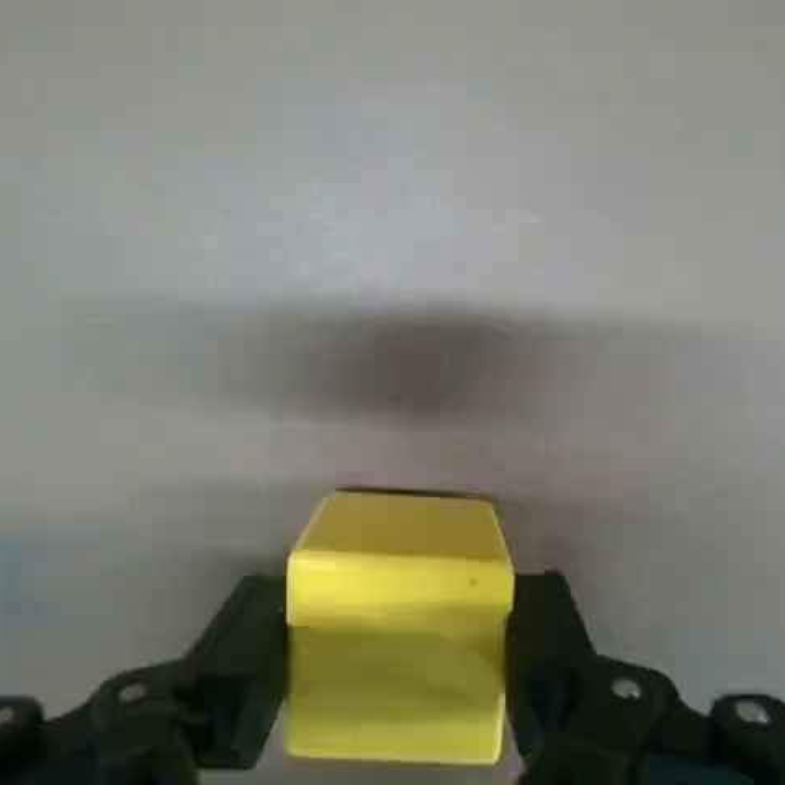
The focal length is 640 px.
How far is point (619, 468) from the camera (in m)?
0.19
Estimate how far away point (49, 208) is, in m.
0.18
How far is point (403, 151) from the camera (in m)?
0.18
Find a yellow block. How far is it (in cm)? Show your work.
Pixel: (398, 579)
Opposite edges: (288, 621), (502, 632)
Size in the image = sqrt((502 - 288)^2 + (632 - 621)^2) = 214 px
Actual size ≈ 4.3 cm
Depth = focal length * actual size / size in the image = 640 * 4.3 / 214 = 12.9 cm
